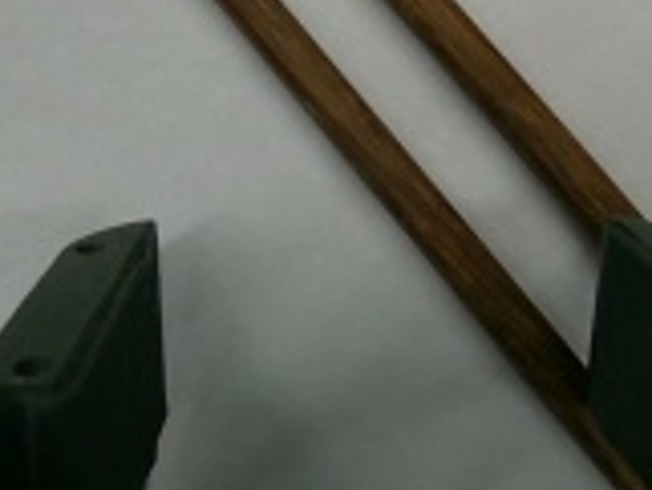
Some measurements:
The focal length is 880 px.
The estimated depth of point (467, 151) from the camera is 115 mm.
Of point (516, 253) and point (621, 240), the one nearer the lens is point (621, 240).
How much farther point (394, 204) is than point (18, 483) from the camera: 51 mm.
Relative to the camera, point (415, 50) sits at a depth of 114 mm.
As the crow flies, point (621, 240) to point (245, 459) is 55 mm.
